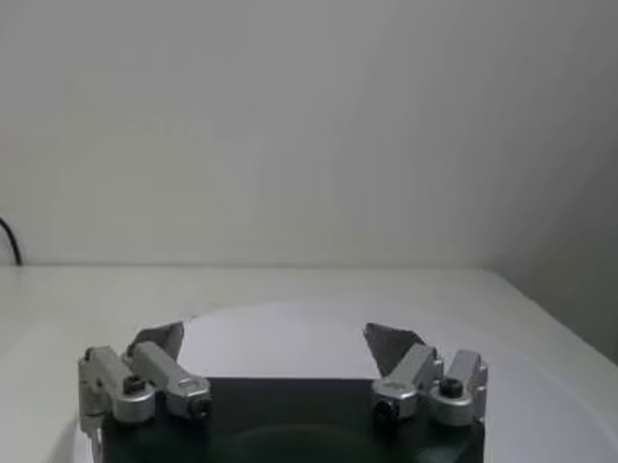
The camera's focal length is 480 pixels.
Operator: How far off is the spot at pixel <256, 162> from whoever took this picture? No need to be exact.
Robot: 603mm
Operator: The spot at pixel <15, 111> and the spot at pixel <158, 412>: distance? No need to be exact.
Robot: 570mm
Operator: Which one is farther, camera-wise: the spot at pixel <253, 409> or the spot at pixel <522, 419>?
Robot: the spot at pixel <522, 419>
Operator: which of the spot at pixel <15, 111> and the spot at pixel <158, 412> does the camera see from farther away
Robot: the spot at pixel <15, 111>
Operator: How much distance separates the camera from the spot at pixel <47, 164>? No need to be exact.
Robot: 582mm
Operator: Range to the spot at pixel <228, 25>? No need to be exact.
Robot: 555mm
